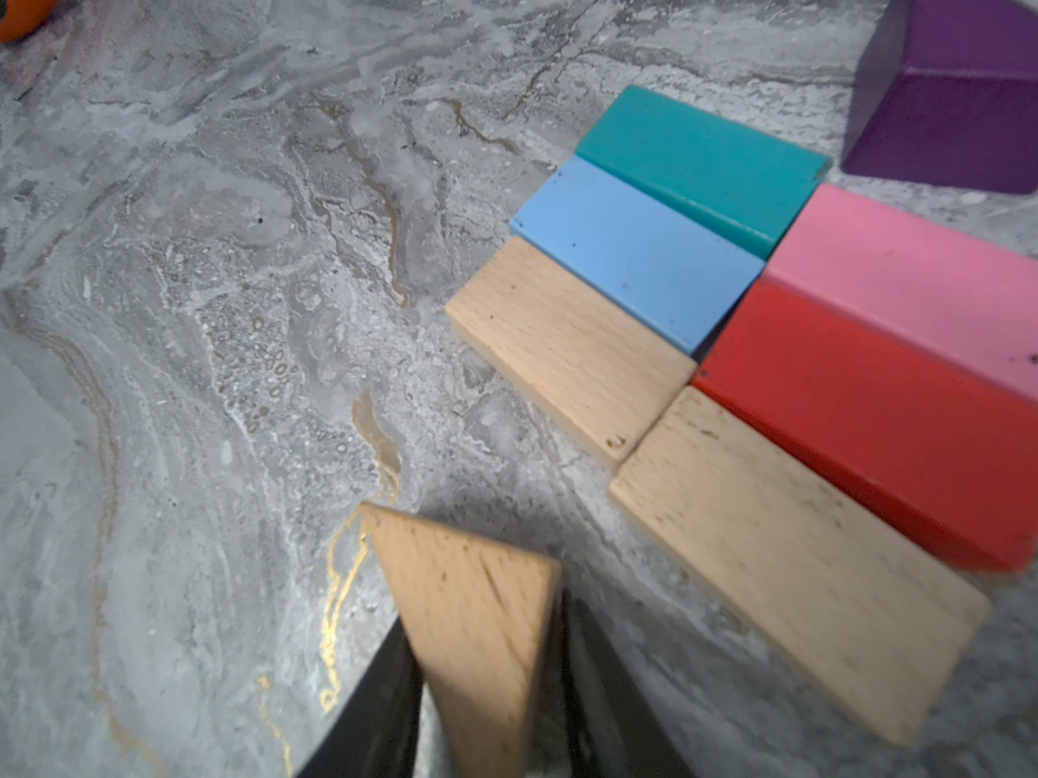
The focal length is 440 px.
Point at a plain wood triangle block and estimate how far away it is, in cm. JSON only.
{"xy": [846, 595], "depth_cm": 7.6}
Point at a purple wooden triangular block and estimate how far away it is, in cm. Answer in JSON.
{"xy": [989, 93], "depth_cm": 9.7}
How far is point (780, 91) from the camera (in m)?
0.13
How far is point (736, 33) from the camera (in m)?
0.14
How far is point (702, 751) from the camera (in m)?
0.08
